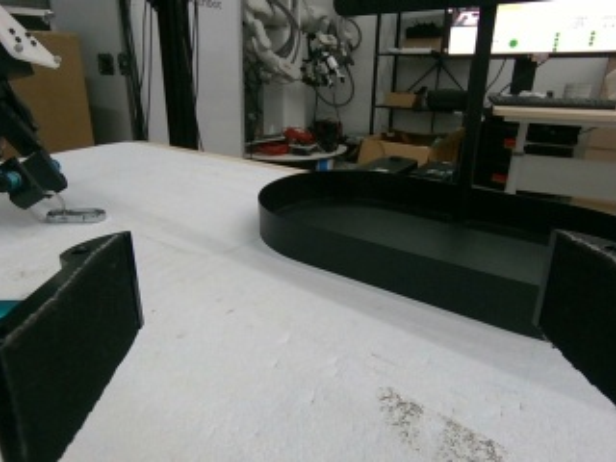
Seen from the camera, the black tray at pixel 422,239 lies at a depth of 34 centimetres.
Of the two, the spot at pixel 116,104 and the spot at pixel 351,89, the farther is the spot at pixel 351,89.
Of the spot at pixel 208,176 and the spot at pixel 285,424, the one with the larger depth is the spot at pixel 208,176.
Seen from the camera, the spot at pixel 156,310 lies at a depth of 24 centimetres.
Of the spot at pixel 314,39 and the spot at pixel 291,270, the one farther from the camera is the spot at pixel 314,39.
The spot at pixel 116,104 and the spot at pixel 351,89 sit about 209 centimetres from each other.
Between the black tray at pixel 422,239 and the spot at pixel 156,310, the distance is 21 centimetres.
